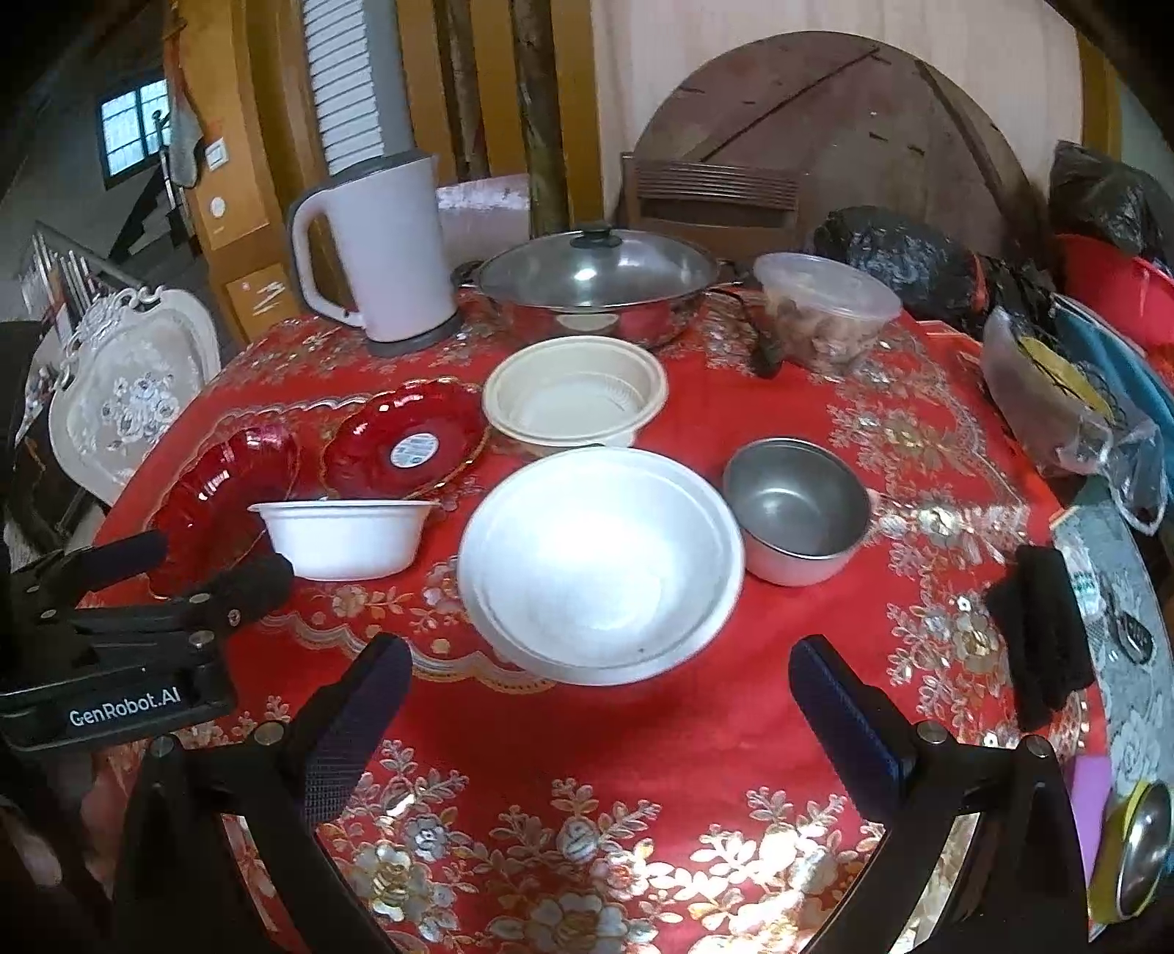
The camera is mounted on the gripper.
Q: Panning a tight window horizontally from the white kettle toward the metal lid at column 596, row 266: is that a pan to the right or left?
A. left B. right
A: B
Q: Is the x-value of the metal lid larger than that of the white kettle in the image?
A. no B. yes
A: B
